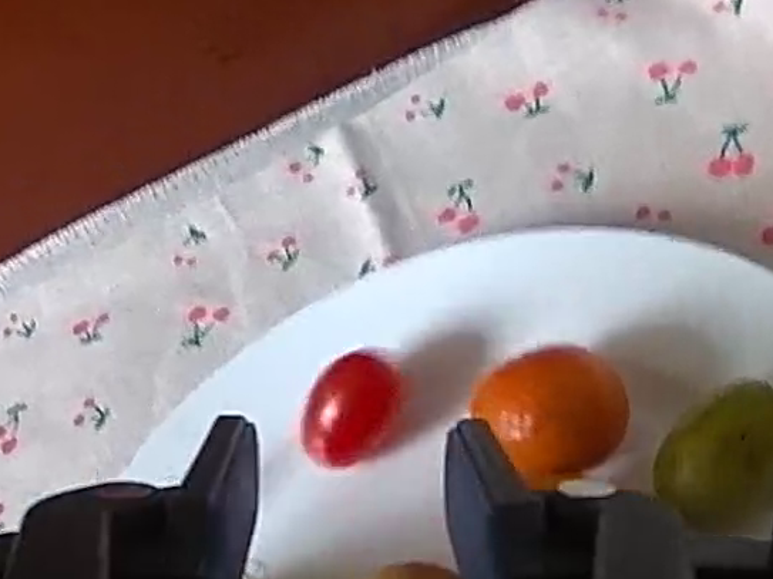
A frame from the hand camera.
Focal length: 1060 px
If you stuck a marker halfway between the green fruit at [723, 448] and the red tomato at [350, 406], which side of the marker would the green fruit at [723, 448] be on, right or left?
a. left
b. right
Answer: b
If the wrist turned the camera toward the white plate at [639, 252], would it be turning left or right?
a. right
b. left
Answer: a
Drawing a vertical line through the red tomato at [350, 406], how many of the green fruit at [723, 448] and the red tomato at [350, 406] lie strictly to its left in the picture: none or one?
a. one
b. none
Answer: b
